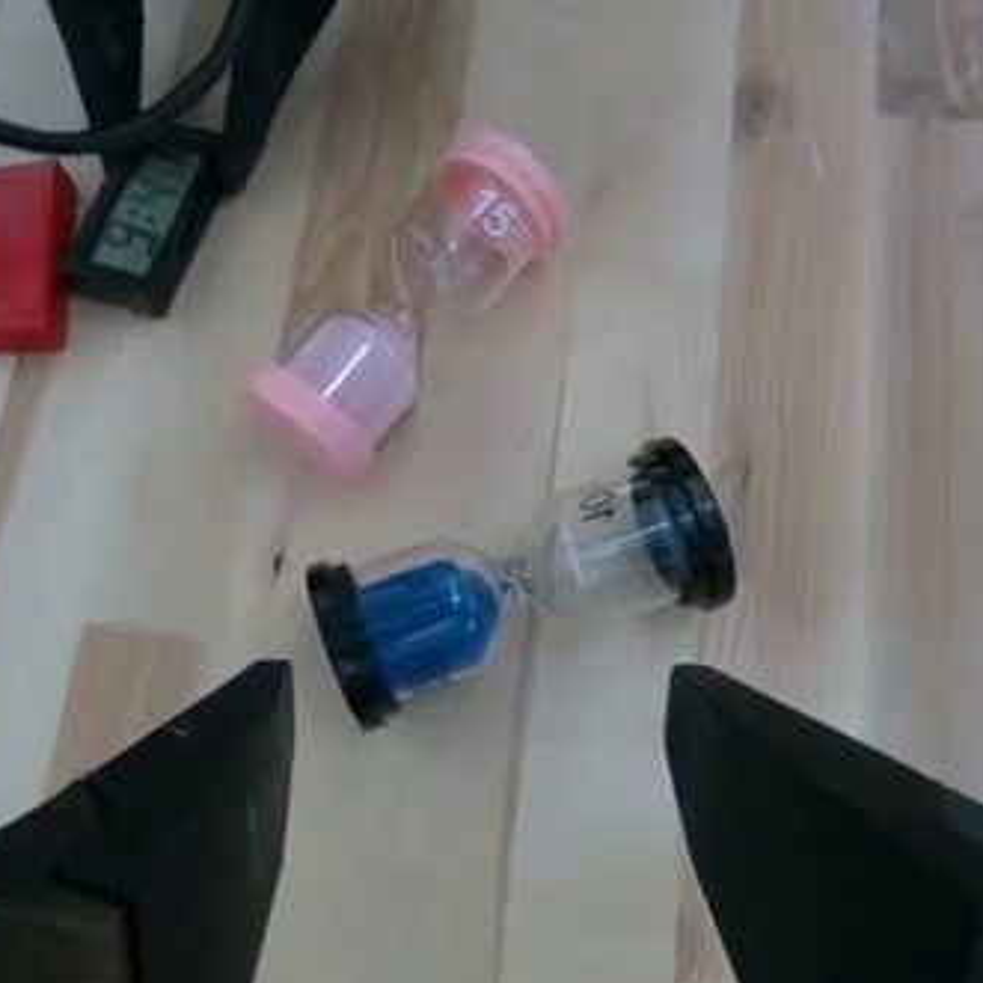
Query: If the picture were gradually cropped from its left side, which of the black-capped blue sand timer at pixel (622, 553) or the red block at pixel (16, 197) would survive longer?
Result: the black-capped blue sand timer
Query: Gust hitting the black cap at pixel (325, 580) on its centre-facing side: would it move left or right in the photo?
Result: left
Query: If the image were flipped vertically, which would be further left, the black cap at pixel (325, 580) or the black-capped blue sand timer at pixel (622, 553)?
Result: the black cap
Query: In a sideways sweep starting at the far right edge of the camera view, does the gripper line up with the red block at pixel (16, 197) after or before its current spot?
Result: after
